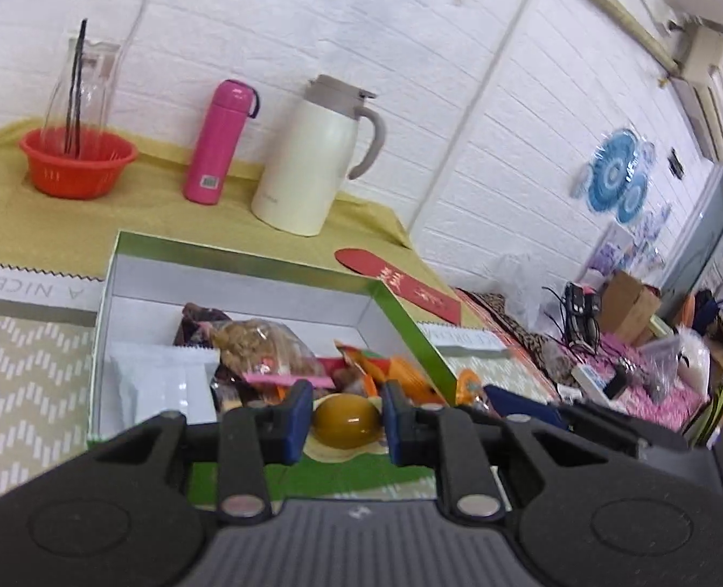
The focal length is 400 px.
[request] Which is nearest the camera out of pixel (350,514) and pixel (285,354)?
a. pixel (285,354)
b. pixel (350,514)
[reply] b
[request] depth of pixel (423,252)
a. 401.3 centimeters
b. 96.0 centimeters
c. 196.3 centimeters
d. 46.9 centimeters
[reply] b
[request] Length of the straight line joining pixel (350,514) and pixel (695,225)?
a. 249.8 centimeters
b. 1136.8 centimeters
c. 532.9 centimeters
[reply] a
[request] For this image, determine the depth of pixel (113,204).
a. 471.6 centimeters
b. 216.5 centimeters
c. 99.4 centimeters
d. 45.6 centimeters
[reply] d
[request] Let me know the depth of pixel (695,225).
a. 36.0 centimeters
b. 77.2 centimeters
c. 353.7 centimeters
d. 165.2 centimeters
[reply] d
